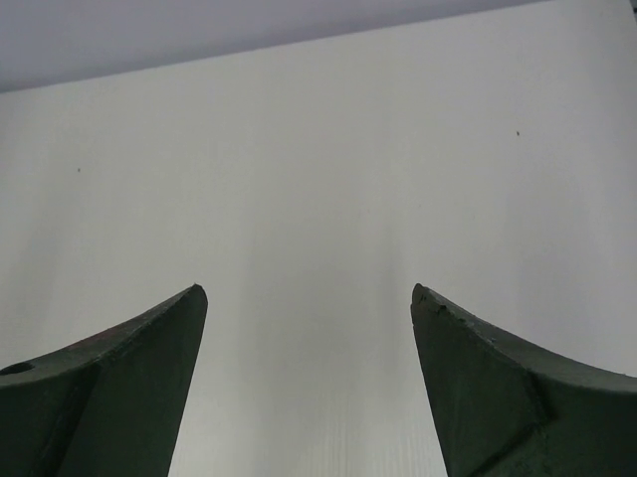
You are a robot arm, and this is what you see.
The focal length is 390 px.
[INFO] pixel (208, 392) z distance from camera: 369 mm
[INFO] range to pixel (243, 94): 490 mm
[INFO] estimated 3D distance, pixel (243, 94) to pixel (208, 392): 351 mm
[INFO] camera-to-pixel (353, 217) distance: 396 mm
[INFO] pixel (369, 19) camera depth: 474 mm
